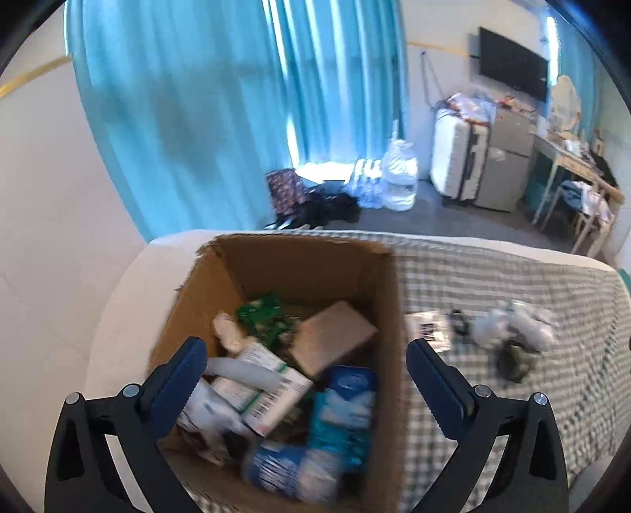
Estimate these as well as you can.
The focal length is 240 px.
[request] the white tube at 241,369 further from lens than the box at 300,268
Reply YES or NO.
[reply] NO.
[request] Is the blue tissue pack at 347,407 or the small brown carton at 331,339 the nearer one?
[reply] The blue tissue pack.
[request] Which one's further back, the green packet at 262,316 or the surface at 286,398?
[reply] The green packet at 262,316.
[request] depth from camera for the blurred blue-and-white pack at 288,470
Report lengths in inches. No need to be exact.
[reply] About 6 in.
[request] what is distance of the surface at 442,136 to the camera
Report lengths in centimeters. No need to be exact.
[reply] About 127 cm.
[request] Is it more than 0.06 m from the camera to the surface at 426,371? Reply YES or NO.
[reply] YES.
